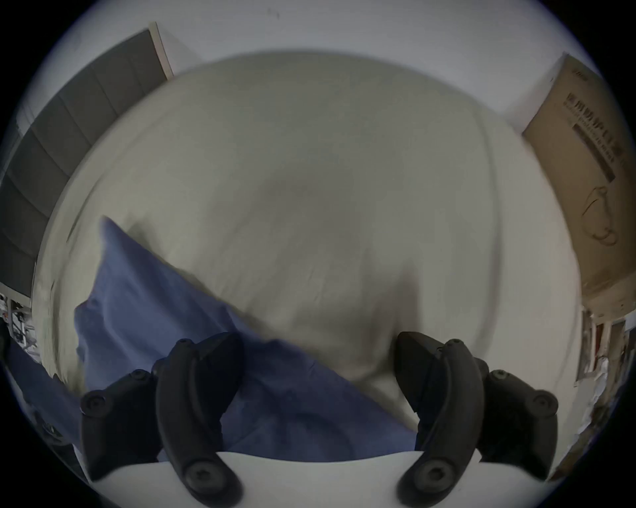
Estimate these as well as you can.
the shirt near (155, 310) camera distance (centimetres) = 7.8
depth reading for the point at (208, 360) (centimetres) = 6.2
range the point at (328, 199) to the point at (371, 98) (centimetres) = 16.4
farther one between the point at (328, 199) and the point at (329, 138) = point at (329, 138)
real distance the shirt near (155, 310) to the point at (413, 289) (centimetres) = 14.2
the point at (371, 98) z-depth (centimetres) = 15.8
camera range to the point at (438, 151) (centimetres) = 13.0
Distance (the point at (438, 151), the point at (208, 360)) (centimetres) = 21.7
